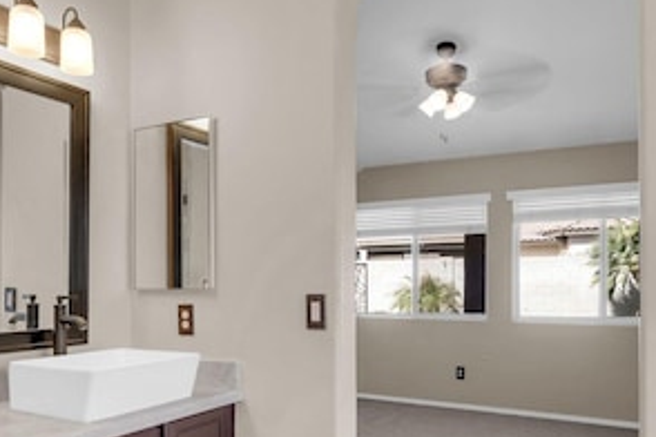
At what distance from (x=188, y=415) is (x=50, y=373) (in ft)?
1.55

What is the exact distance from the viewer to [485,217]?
5.71m

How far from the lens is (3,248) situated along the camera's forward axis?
1997 mm

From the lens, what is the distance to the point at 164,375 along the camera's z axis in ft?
6.14

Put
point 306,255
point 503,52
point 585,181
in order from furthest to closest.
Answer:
point 585,181 → point 503,52 → point 306,255

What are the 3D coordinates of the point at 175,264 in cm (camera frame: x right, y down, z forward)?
(-61, 19, 228)

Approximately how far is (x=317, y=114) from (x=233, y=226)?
0.52 m

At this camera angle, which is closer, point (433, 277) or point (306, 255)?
point (306, 255)

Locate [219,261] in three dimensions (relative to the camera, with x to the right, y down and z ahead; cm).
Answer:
(-42, 18, 219)

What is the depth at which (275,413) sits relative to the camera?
80.9 inches

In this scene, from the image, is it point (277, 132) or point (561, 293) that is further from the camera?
point (561, 293)

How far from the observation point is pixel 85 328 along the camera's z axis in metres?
2.15

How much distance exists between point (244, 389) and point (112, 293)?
688 millimetres

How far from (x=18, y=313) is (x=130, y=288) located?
1.51 feet

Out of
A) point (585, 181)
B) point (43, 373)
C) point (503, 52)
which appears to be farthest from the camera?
point (585, 181)

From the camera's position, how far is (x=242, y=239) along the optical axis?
2153mm

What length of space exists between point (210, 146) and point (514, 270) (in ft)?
13.2

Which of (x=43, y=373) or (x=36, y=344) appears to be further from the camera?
(x=36, y=344)

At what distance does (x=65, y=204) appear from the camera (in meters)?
2.21

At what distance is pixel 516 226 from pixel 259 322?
4.00 m

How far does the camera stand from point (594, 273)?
207 inches

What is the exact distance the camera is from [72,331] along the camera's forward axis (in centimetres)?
213

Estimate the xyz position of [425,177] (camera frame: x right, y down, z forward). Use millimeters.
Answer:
(991, -396, 5981)
